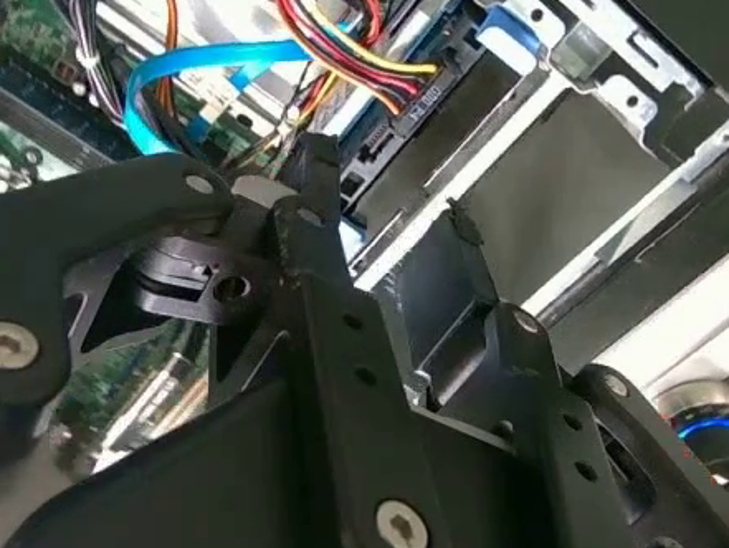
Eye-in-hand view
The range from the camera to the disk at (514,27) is 167 millimeters.
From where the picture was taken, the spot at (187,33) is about 323 millimeters away.
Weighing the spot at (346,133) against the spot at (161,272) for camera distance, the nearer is the spot at (161,272).
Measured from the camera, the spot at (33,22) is 307 millimeters away.
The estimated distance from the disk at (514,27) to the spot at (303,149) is 68 millimeters.
